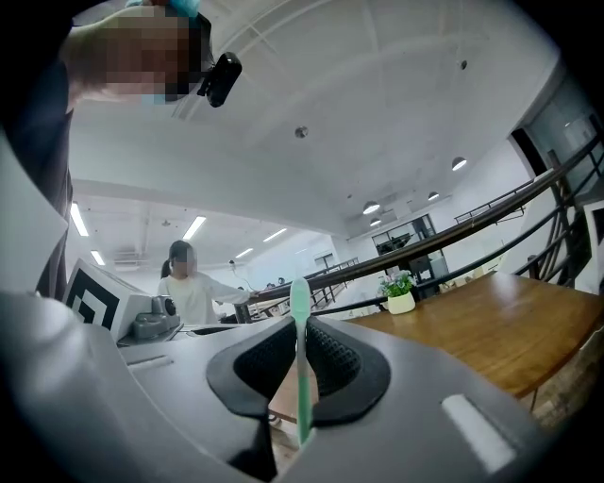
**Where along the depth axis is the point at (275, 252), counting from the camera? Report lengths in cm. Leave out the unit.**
617.4

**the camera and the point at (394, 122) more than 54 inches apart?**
Yes

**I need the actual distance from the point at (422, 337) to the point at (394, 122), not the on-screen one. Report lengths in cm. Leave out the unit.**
390.5

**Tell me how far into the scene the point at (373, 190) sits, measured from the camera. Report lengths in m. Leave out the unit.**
4.919

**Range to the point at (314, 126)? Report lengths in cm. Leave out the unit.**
218.1

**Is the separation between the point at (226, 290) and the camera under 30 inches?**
No

